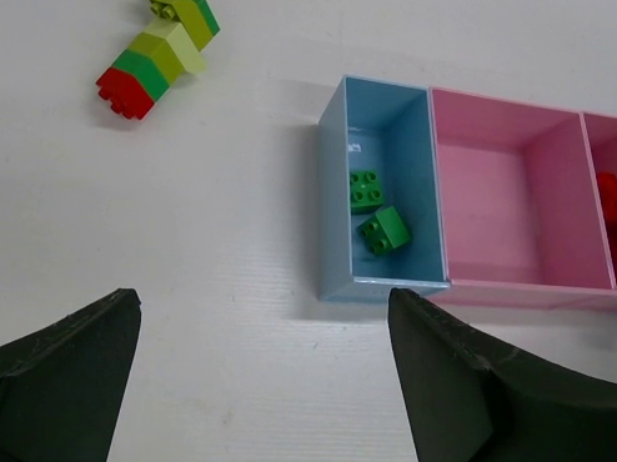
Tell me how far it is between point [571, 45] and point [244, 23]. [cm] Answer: 38.4 cm.
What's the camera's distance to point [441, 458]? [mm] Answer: 101 mm.
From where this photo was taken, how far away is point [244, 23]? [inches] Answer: 18.2 in.
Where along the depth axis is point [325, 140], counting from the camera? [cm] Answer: 42.3 cm.
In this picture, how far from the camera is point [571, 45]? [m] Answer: 0.585 m.
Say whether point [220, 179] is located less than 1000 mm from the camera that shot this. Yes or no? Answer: Yes.
